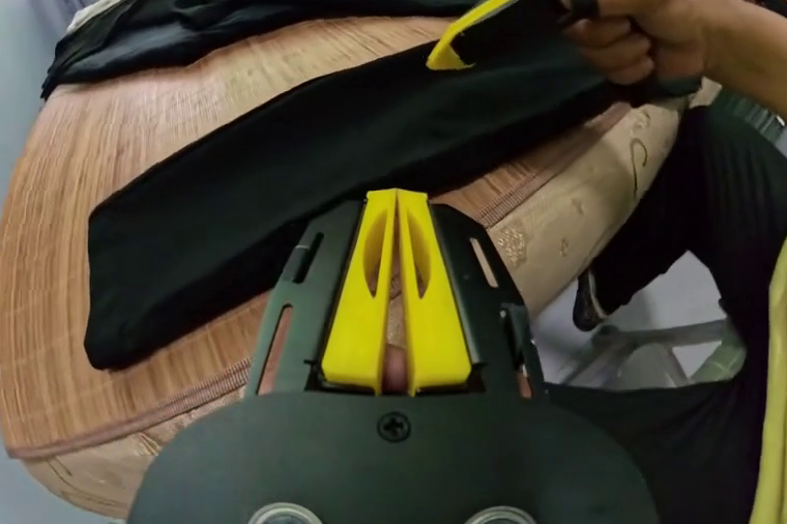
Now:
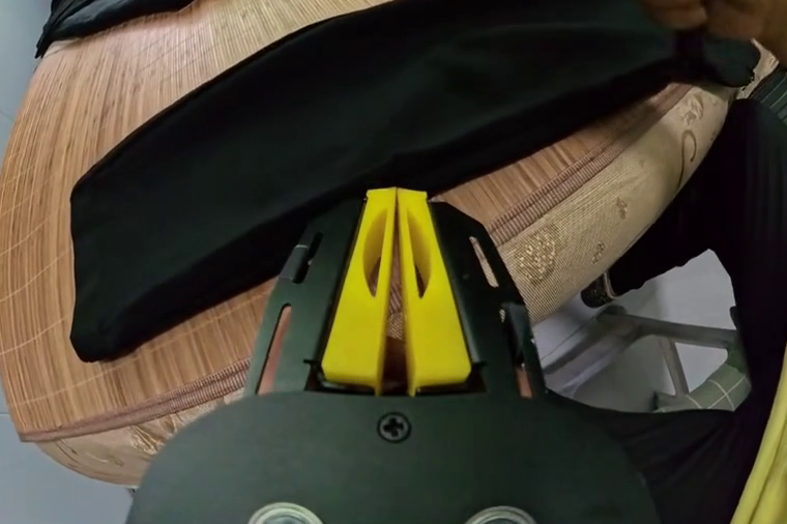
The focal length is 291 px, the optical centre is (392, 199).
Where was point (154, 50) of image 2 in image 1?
[167, 99]
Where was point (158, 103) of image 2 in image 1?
[175, 144]
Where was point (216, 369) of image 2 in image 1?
[233, 363]
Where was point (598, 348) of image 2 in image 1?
[595, 366]
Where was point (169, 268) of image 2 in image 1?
[191, 275]
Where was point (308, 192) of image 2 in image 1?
[317, 206]
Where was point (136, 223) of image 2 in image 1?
[158, 239]
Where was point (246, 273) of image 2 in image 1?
[264, 275]
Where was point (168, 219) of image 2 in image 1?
[191, 234]
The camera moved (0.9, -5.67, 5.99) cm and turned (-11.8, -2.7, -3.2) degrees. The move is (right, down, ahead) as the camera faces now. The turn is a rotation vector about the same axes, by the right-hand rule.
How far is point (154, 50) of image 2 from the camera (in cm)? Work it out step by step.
Match in image 1: (167, 99)
Lens distortion: too large to triangulate
Estimated depth: about 42.0 cm
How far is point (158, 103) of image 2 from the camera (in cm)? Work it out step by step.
Match in image 1: (175, 144)
Lens distortion: too large to triangulate
Estimated depth: about 35.8 cm
